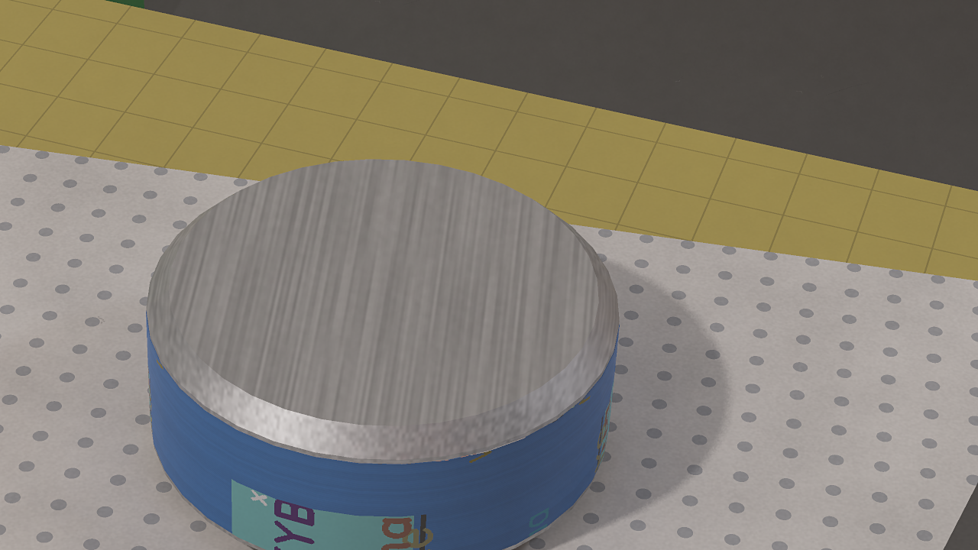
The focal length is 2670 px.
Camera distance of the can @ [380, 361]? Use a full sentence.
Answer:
In camera coordinates, the can @ [380, 361] has a depth of 18.1 in.
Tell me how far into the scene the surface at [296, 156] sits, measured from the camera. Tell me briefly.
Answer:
The depth of the surface at [296, 156] is 22.4 in.
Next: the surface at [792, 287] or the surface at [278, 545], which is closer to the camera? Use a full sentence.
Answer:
Checking the surface at [792, 287] against the surface at [278, 545], the one with less depth is the surface at [278, 545].
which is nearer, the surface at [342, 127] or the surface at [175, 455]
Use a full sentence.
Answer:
Looking at the surface at [342, 127] and the surface at [175, 455], the camera sits closer to the surface at [175, 455].
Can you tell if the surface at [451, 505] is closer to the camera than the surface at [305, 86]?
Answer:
Yes
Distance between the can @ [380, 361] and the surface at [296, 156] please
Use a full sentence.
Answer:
The straight-line distance between the can @ [380, 361] and the surface at [296, 156] is 4.7 in.
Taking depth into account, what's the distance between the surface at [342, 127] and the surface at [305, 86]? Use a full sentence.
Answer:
Measured point to point, the surface at [342, 127] and the surface at [305, 86] are 0.7 in apart.
